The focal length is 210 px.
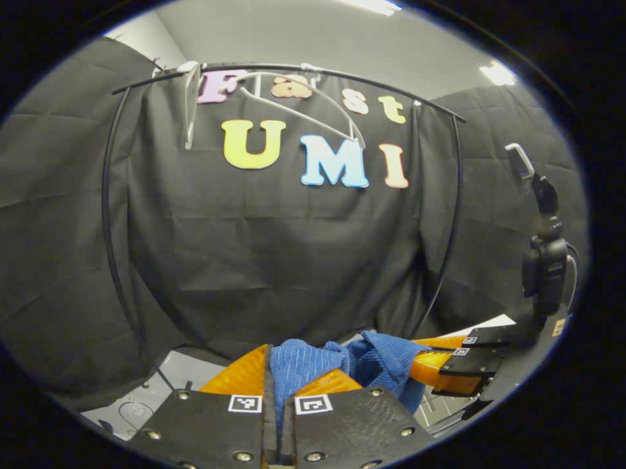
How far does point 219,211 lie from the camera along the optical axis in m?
0.857

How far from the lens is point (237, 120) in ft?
2.809

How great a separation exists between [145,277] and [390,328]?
1402 mm

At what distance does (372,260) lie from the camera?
39.69 inches

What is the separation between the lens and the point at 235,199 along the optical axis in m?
0.871

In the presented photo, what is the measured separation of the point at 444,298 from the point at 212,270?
1.326 metres

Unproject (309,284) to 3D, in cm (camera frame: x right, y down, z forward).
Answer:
(-1.2, 26.4, 93.7)

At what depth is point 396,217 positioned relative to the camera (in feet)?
3.486

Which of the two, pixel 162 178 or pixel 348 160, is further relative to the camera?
pixel 348 160

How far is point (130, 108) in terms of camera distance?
56.8 centimetres

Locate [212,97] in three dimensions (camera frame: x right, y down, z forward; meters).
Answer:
(-0.511, -0.882, 0.819)

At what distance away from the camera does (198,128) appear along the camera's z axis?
31.51 inches

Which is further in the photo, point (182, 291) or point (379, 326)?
point (379, 326)

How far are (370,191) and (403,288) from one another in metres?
0.634

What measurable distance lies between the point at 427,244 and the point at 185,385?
1.566 meters

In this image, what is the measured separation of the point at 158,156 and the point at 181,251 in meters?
0.562

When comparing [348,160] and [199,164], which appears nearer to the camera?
[199,164]

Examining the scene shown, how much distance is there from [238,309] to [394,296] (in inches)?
33.15

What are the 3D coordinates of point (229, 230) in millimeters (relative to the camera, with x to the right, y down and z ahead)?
(-367, -19, 873)

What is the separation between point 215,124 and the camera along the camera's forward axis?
2.712 feet

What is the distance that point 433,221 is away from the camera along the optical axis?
1037 mm
